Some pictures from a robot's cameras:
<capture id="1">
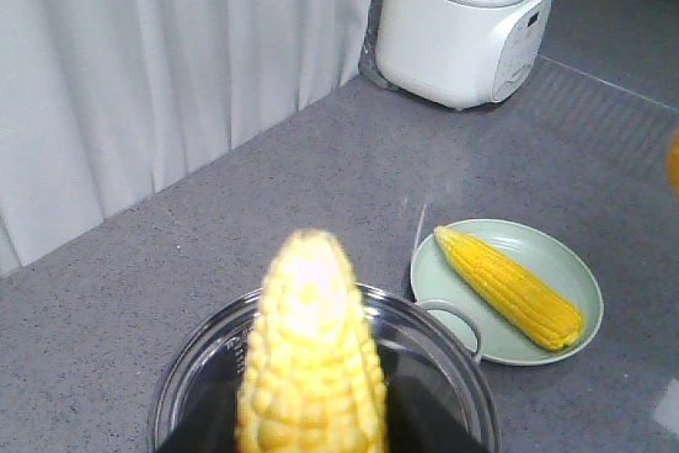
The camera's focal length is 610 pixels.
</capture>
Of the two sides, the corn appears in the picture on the right.
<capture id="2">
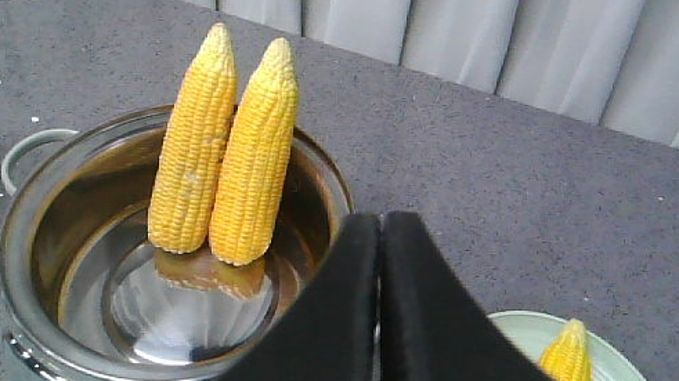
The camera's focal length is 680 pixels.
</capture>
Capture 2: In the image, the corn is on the left.
